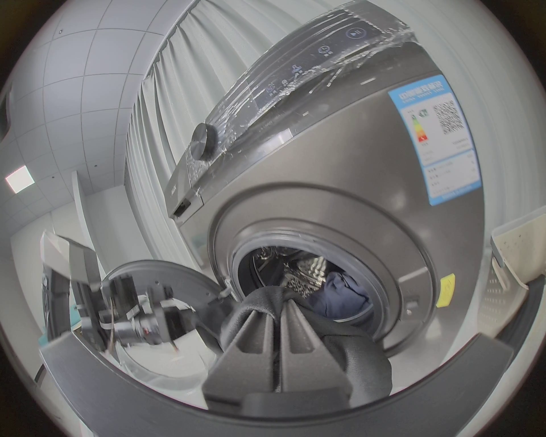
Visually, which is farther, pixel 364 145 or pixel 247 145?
pixel 247 145

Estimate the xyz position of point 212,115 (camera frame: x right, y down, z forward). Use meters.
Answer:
(-0.094, -0.160, 0.192)

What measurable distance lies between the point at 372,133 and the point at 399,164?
3.7 cm

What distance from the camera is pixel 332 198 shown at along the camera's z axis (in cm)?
15.4

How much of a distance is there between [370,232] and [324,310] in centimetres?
40.7

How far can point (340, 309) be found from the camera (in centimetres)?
36.1

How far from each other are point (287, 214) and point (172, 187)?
1.035 ft

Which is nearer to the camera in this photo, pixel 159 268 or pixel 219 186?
pixel 219 186

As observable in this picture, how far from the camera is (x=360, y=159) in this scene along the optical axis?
12.1 centimetres

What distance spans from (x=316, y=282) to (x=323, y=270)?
2.59 inches

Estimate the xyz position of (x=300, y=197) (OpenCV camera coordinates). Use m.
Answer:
(0.033, -0.025, 0.175)

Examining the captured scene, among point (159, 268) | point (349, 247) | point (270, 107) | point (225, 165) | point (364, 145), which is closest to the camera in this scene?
point (364, 145)

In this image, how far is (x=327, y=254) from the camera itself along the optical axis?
17.9 centimetres

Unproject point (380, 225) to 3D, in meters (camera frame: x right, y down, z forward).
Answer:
(0.114, 0.007, 0.136)

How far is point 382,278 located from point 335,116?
0.19m

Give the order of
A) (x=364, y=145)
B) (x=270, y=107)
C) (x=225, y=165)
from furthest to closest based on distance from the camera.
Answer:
(x=225, y=165), (x=270, y=107), (x=364, y=145)

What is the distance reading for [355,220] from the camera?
151mm

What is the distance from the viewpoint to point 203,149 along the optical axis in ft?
0.63

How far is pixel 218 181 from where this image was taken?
0.734 feet

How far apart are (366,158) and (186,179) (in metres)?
0.30

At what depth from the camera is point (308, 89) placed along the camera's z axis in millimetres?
111

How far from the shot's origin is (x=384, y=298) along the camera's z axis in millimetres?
156

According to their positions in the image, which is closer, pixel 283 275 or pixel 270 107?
pixel 270 107
